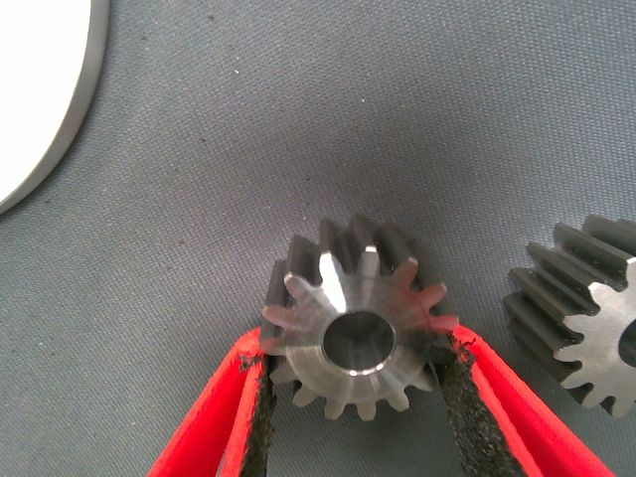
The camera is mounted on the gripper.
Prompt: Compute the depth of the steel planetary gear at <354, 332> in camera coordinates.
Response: Somewhere near 3.0 inches.

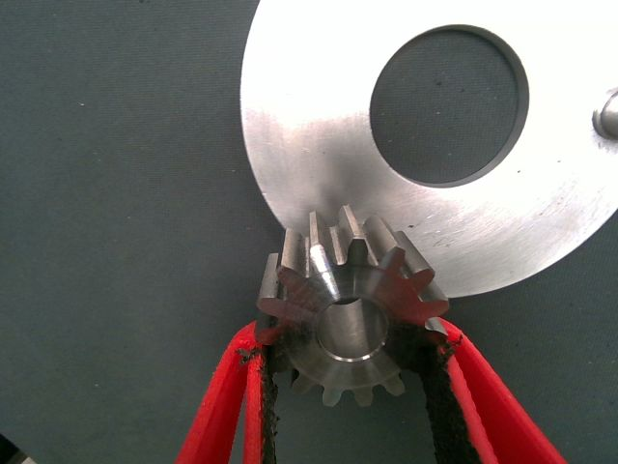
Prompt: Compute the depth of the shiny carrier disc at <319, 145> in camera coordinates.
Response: Somewhere near 5.0 inches.

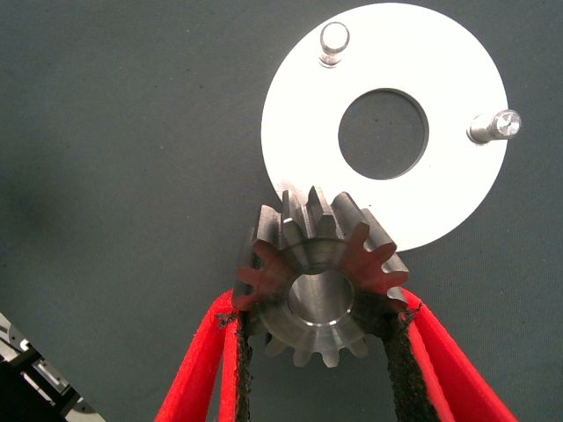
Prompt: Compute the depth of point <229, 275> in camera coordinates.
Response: Somewhere near 8.5 inches.

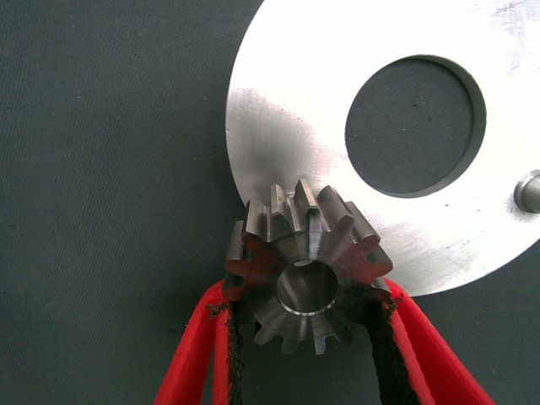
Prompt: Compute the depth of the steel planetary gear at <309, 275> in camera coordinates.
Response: Somewhere near 3.4 inches.

